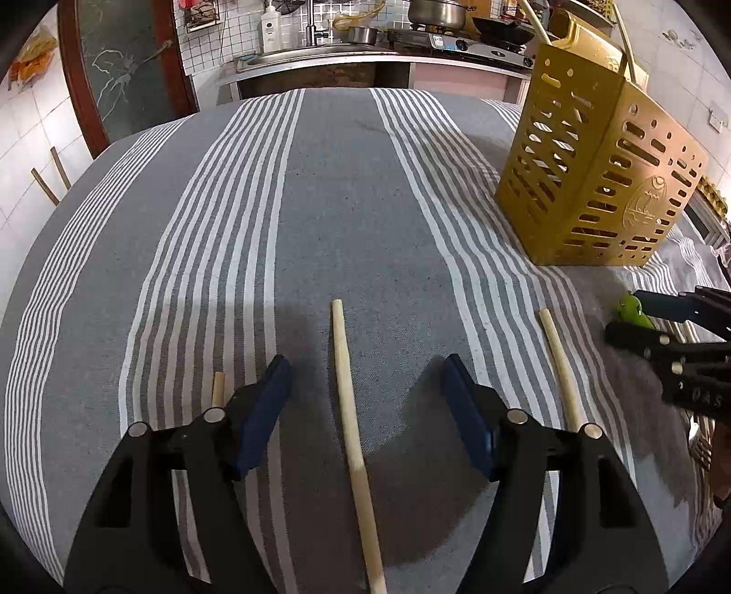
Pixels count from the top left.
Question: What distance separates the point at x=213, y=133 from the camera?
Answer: 247 mm

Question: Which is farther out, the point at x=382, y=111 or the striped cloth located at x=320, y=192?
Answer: The point at x=382, y=111

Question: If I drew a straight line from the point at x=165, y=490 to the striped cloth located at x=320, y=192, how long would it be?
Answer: 179 mm

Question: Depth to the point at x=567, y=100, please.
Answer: 93 mm

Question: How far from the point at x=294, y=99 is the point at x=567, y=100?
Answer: 316 mm

